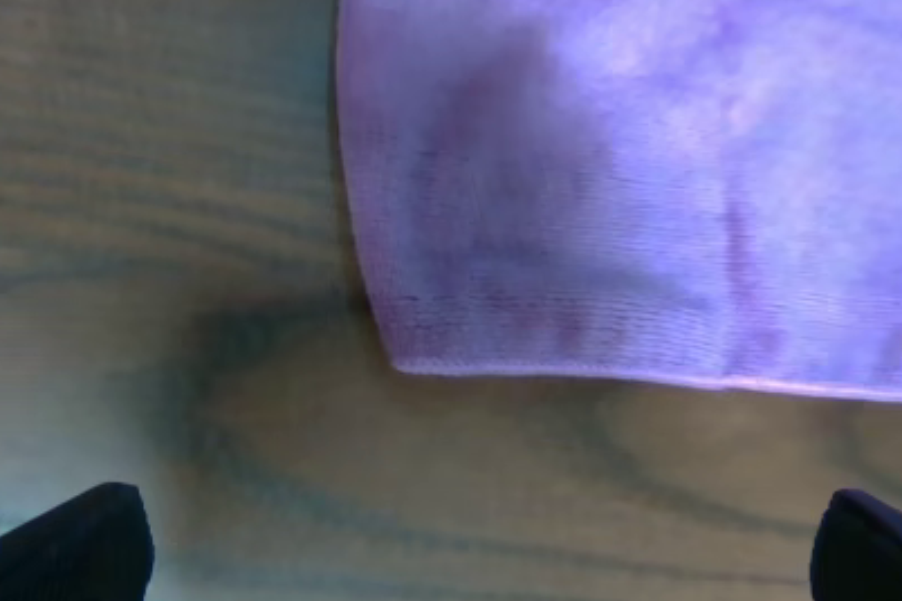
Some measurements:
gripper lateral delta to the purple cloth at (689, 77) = 7 cm to the right
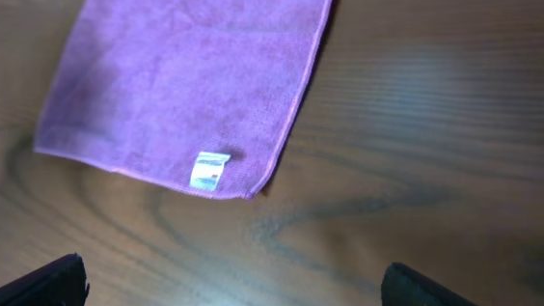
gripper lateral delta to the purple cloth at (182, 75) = 4 cm to the left
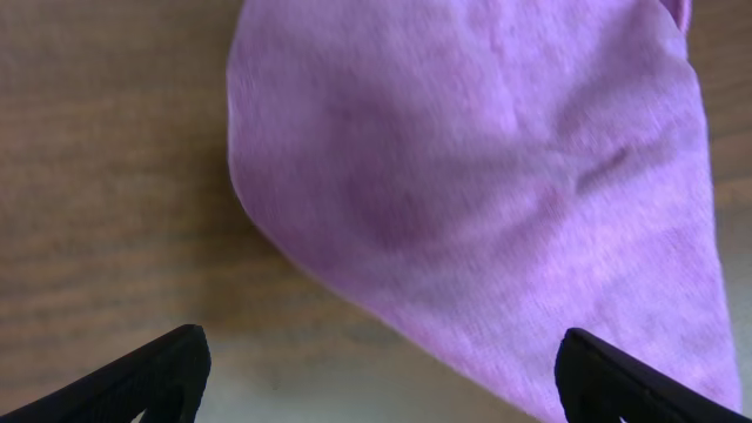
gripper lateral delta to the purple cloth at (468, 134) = 4 cm to the right
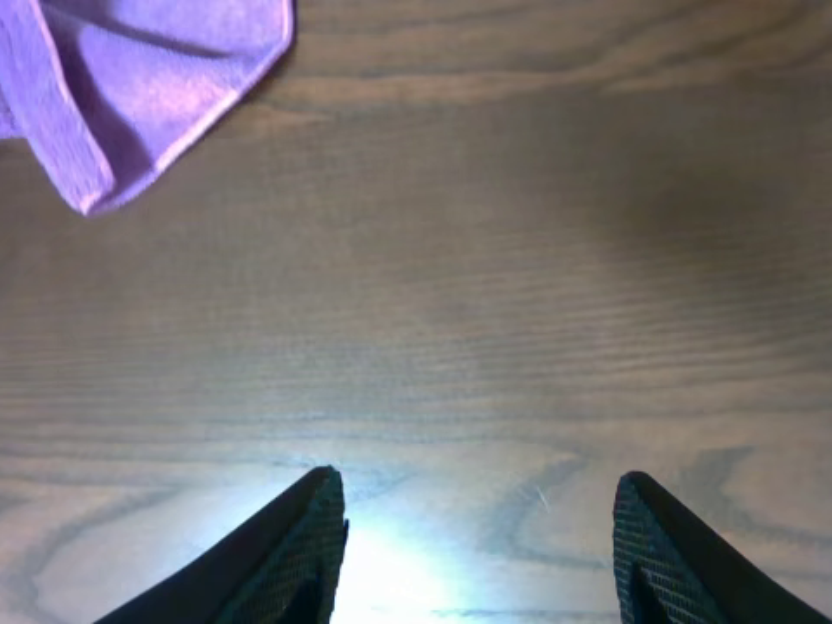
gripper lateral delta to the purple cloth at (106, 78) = 19 cm to the left
